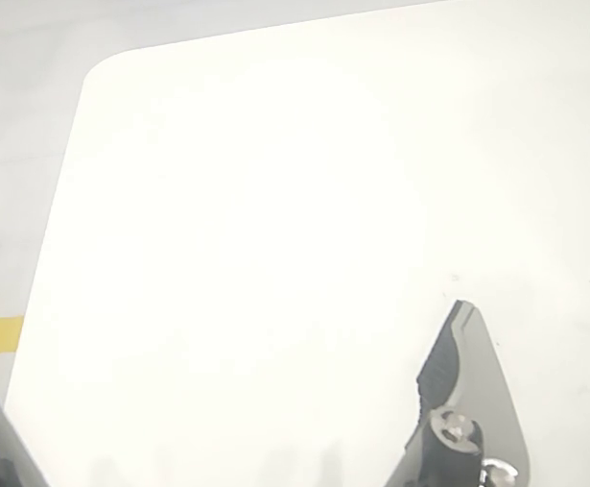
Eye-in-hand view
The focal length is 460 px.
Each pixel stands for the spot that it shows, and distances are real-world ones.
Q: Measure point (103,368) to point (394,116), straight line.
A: My estimate is 0.326 m.
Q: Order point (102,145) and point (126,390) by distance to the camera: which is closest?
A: Pretty sure it's point (126,390).
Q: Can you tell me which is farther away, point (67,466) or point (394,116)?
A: I think point (394,116).
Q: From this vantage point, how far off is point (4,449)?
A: Depth: 0.068 m.
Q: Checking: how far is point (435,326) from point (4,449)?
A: Best guess: 0.272 m.
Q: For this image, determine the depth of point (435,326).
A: 0.303 m, roughly.
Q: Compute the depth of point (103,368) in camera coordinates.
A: Approximately 0.290 m.
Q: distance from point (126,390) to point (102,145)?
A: Looks like 0.263 m.
